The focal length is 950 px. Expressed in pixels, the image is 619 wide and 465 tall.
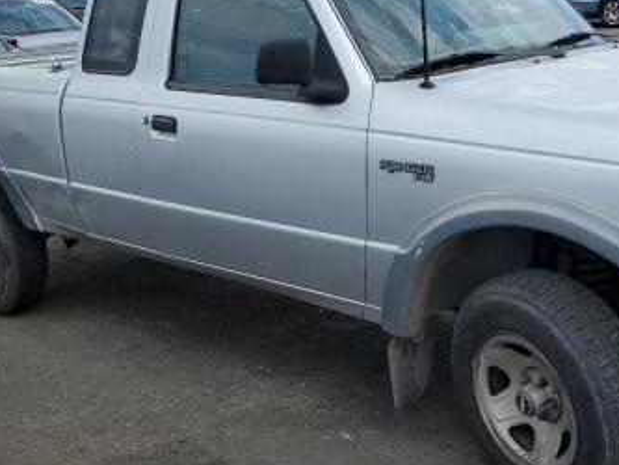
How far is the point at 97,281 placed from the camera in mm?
5866

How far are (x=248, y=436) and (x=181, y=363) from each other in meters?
0.88

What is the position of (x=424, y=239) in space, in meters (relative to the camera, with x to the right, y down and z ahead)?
(0.37, 0.02, 3.04)

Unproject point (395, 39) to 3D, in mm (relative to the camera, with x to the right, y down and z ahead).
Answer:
(307, -690, 3376)

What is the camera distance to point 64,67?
4917mm

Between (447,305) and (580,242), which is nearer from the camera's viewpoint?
(580,242)

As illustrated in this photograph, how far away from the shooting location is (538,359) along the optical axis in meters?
2.90

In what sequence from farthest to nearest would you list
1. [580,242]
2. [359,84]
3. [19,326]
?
[19,326], [359,84], [580,242]

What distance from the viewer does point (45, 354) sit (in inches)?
189

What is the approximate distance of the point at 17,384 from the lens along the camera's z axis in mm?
4483

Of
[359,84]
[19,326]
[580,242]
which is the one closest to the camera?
[580,242]

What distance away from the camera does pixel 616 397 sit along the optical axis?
265cm

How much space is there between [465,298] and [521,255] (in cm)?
26

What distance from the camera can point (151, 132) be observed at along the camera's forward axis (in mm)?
4040

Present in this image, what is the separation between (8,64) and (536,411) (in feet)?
12.6

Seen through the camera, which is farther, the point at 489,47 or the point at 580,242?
the point at 489,47

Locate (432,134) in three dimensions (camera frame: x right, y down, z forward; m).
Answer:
(0.39, -0.31, 3.02)

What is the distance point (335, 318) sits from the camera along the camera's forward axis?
491 cm

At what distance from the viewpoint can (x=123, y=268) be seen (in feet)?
19.9

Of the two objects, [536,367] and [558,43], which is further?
[558,43]

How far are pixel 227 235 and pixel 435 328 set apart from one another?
907 millimetres

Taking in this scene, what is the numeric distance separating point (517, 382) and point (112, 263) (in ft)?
12.3

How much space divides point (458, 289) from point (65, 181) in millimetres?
2150
